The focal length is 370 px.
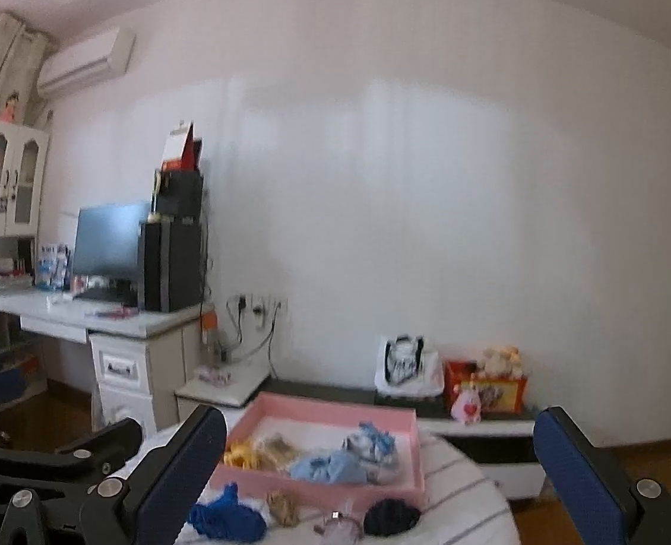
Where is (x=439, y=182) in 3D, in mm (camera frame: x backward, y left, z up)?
(-1541, -446, 403)

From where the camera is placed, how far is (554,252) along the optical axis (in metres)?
1.483

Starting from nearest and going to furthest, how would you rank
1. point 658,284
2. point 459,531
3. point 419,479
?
point 459,531, point 419,479, point 658,284

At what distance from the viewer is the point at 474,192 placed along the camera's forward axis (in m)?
1.522

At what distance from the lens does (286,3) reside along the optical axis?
159.8 centimetres

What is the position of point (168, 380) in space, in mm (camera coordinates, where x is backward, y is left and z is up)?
(-1302, 669, -407)

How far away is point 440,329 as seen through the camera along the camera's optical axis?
61.69 inches

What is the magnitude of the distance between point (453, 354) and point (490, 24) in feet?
5.581

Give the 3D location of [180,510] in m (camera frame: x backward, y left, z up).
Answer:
(-0.072, 0.041, -0.058)

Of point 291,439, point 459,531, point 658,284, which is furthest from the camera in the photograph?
point 658,284

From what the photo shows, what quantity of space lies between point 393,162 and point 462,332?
2.683 feet

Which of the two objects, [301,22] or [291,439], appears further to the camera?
[301,22]

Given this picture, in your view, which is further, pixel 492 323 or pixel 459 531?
pixel 492 323

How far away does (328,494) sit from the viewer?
1.280 feet

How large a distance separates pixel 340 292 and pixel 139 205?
1.076 m

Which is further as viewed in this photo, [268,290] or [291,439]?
[268,290]

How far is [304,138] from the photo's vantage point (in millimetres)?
1609

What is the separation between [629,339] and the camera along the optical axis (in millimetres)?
1439

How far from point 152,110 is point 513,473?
8.137 feet

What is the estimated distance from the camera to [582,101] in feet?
4.656

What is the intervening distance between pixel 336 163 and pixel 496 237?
78.3 centimetres

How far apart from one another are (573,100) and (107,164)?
2534 millimetres

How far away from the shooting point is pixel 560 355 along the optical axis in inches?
58.99
